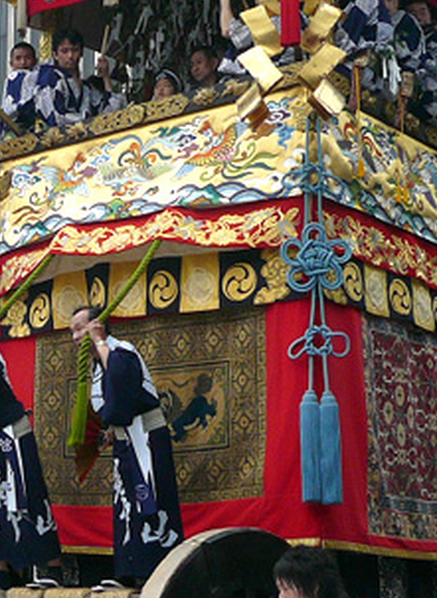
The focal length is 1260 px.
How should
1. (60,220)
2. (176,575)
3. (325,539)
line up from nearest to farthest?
(176,575)
(325,539)
(60,220)

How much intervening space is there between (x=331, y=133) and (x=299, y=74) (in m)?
0.52

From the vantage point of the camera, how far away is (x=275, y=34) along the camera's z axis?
22.3 ft

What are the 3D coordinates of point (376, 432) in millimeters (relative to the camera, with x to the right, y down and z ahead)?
(896, 756, 7139)

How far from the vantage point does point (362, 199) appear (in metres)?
7.37

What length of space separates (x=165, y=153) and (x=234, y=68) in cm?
66

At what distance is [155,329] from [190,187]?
91 cm

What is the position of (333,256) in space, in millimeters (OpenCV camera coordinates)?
(628, -232, 6917)

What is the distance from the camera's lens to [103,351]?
671 cm

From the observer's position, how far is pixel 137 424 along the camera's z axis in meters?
6.66

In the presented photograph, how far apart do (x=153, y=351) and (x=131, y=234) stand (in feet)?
2.37

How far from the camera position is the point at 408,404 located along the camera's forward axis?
7.51 meters

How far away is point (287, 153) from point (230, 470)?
1.81 meters

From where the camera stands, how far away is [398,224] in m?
7.66

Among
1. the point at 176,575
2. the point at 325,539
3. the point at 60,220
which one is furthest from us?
the point at 60,220

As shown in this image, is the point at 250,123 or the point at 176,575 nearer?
the point at 176,575

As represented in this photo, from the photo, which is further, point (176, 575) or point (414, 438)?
point (414, 438)

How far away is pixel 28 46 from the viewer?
8.86 meters

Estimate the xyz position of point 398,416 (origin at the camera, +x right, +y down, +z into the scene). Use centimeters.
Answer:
(106, 69, 739)

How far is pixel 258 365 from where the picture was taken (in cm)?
712

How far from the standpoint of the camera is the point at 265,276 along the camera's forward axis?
713 cm

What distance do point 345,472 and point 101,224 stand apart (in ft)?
7.21

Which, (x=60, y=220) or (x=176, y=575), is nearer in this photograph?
(x=176, y=575)
